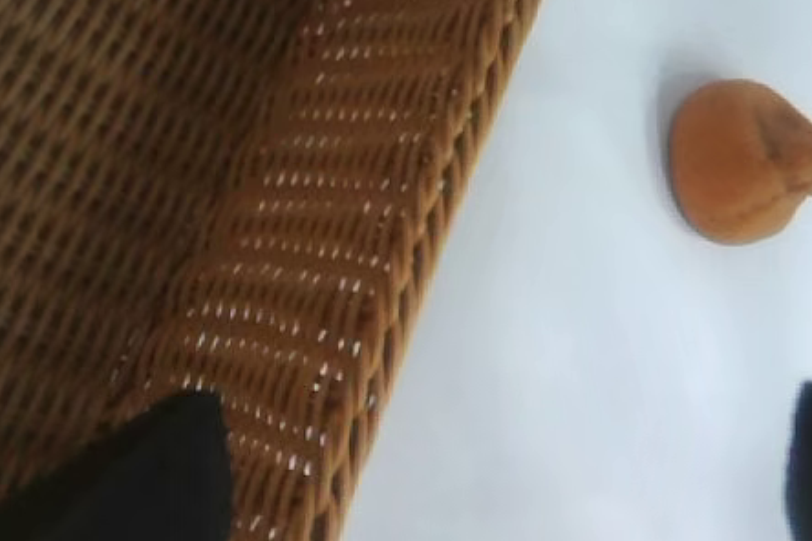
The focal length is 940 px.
Q1. What depth would a depth sensor at the camera report for the basket @ (383, 233)? Round it.
A1. 24 centimetres

Q2. What width must the gripper clear to close on the orange @ (747, 161)? Round it.
A2. 7 centimetres

Q3. So how far away from us is the orange @ (747, 161) in this picture? Round it.
A3. 45 centimetres

